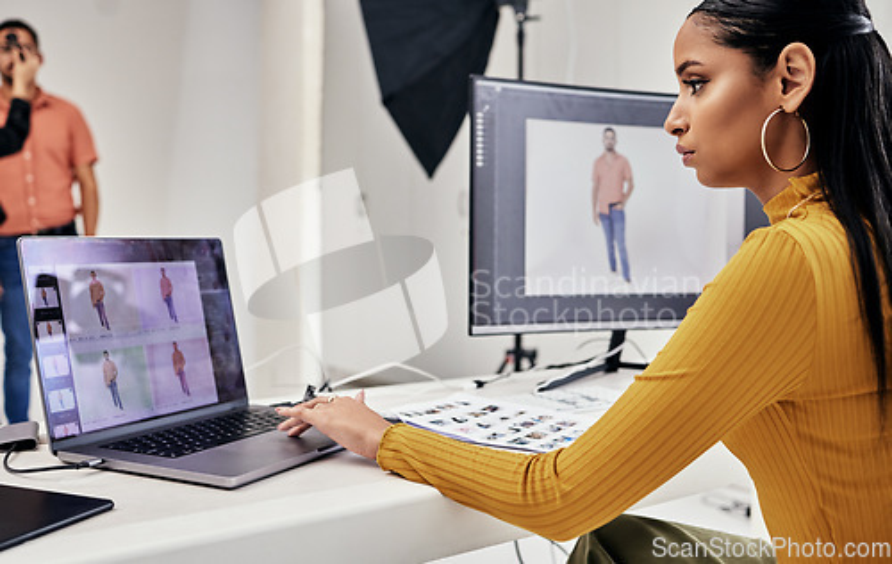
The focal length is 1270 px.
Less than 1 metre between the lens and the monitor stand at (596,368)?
No.

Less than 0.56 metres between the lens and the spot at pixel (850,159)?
No.

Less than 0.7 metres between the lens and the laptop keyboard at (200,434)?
No.

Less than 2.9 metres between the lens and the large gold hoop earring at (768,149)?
Yes.

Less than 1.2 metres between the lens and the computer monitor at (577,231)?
No.

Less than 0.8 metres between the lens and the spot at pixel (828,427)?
No.

